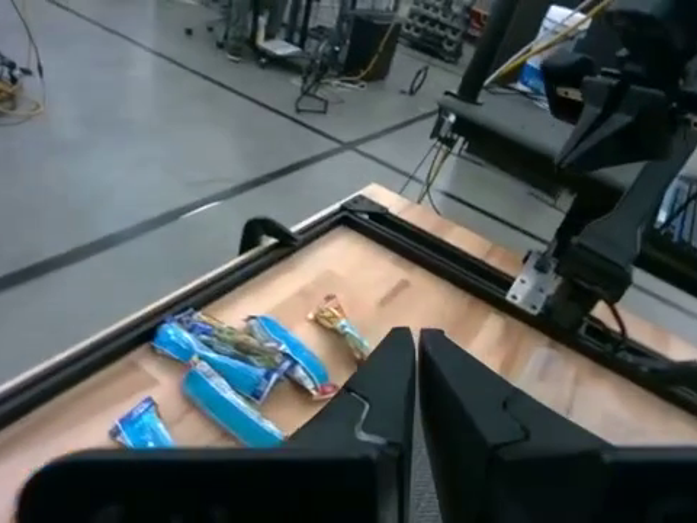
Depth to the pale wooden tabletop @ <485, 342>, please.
60.4 centimeters

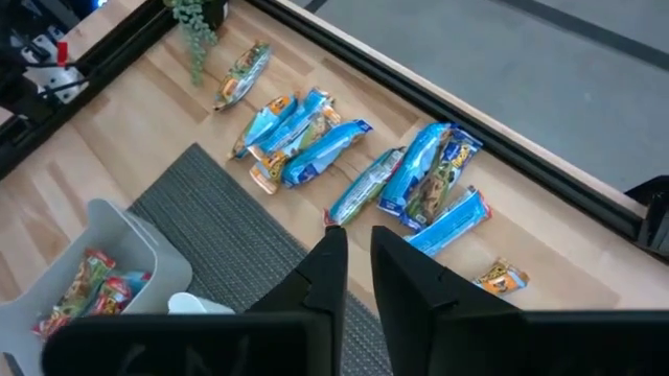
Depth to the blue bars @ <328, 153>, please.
41.7 centimeters

